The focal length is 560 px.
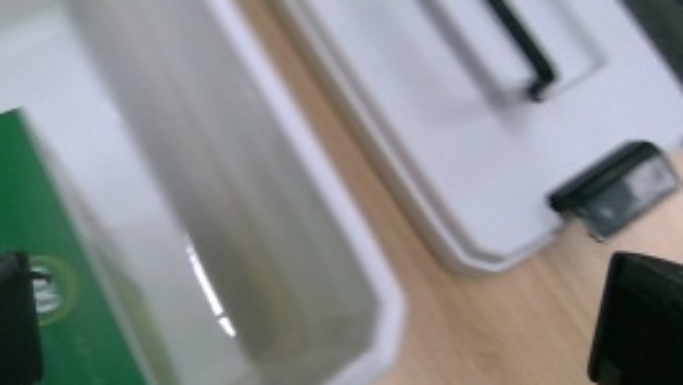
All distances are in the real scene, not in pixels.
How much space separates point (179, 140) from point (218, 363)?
4.49 inches

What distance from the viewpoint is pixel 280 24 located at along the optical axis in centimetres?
32.8

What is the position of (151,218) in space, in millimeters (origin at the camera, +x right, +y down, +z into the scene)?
(-96, 13, 273)

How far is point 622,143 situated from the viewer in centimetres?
33.4

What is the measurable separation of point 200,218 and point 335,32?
0.121m

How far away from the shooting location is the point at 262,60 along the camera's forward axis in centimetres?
17.3

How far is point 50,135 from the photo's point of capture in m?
0.272

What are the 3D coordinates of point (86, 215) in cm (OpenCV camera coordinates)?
(-12.6, 1.1, 26.5)

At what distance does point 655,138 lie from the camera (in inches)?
13.42

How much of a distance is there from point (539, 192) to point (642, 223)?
90 mm

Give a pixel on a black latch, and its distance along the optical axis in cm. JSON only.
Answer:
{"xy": [611, 187], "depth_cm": 31.2}

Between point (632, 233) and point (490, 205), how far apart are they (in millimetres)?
110

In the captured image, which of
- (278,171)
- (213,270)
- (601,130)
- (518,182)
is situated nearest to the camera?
(278,171)

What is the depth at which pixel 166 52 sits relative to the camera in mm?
247

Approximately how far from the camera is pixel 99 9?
0.289 meters

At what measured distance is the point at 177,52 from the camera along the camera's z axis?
0.233 meters

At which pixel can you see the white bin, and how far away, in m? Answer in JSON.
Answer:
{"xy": [355, 277], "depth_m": 0.170}

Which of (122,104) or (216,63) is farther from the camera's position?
(122,104)

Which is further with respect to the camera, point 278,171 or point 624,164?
point 624,164

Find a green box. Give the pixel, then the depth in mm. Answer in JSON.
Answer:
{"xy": [6, 187], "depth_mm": 128}
